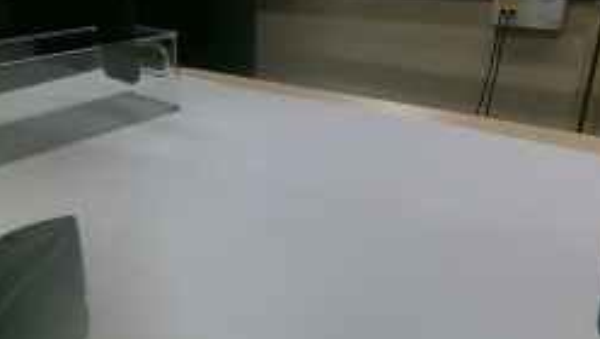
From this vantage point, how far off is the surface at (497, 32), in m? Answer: 1.454 m
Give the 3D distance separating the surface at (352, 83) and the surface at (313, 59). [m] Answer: 0.162 m
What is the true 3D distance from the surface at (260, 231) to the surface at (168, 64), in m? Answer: 0.258 m
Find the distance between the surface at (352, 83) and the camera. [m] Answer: 1.751 m
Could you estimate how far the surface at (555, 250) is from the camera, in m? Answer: 0.277 m
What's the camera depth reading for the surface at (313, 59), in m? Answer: 1.799 m
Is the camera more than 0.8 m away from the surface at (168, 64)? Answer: no
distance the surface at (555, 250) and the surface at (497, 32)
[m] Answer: 1.311 m
